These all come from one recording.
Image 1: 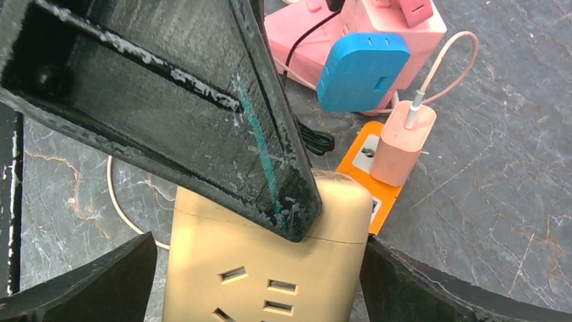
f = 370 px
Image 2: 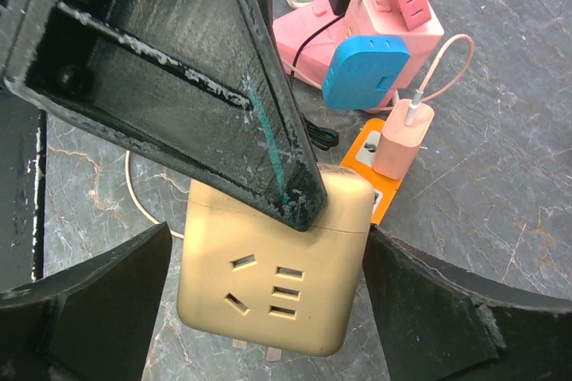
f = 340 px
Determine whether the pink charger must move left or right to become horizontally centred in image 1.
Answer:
left
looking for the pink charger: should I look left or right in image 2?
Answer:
right
